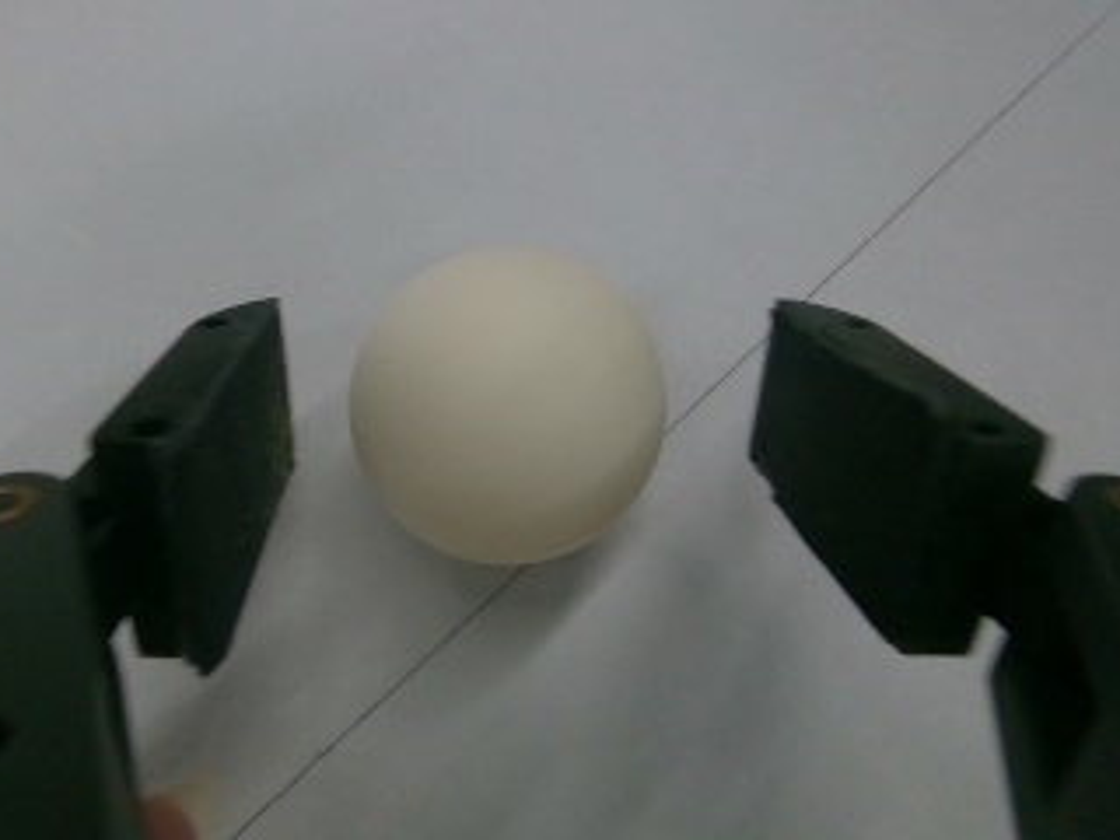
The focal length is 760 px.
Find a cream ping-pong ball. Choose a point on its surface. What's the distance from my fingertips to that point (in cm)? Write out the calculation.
Where the fingertips would meet: pixel (508, 386), depth ≈ 10.8 cm
Cream ping-pong ball: pixel (509, 386), depth ≈ 8.3 cm
Ahead = object depth − fingertip depth = 8.3 − 10.8 = -2.5 cm
Right of the fingertips ≈ -0.1 cm
Down from the fingertips ≈ 0.1 cm
Straight-line distance = √(ahead² + right² + down²) = √((-2.5)² + (-0.1)² + 0.1²) = 2.5 cm
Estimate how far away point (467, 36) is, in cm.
14.7
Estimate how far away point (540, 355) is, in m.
0.08
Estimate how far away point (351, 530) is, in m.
0.11
